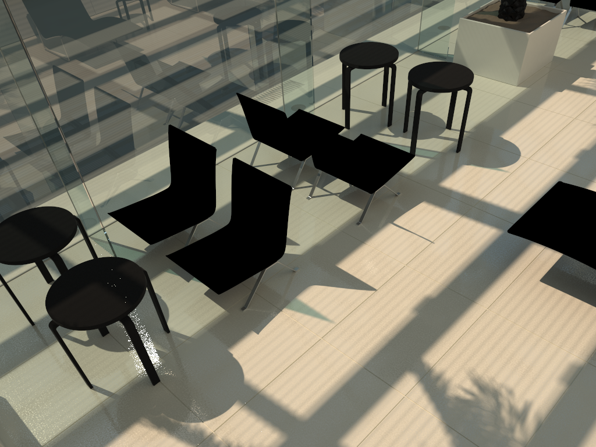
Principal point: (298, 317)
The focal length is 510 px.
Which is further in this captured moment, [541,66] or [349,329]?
[541,66]

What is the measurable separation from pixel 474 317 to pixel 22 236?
364cm

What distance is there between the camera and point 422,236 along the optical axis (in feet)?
15.9

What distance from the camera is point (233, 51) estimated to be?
5306 mm

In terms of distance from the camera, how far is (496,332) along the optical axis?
13.2 ft

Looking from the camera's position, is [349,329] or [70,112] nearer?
[349,329]

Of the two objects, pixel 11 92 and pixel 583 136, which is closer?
pixel 11 92

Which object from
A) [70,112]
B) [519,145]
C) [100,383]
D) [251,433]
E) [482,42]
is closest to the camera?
[251,433]

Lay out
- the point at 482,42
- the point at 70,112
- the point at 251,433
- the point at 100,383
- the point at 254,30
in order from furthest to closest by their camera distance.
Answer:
the point at 482,42, the point at 254,30, the point at 70,112, the point at 100,383, the point at 251,433

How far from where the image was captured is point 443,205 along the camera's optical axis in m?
5.15

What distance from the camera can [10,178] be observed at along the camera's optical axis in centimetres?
432

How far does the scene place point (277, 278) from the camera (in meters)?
4.58

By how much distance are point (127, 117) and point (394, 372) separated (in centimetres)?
344

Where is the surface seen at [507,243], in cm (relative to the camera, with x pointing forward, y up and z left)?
(470, 69, -195)

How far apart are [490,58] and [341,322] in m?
4.87

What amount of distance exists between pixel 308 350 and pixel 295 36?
358 centimetres

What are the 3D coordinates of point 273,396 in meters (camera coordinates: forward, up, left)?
(3.75, -0.58, 0.18)

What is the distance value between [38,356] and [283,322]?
2.01m

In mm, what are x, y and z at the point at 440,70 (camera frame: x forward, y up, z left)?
(5458, 2666, -1537)

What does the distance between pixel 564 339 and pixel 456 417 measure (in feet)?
3.83

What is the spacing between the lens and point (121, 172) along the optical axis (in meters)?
5.06

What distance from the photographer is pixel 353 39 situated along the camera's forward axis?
6.54 m

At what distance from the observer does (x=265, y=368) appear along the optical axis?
3926 mm
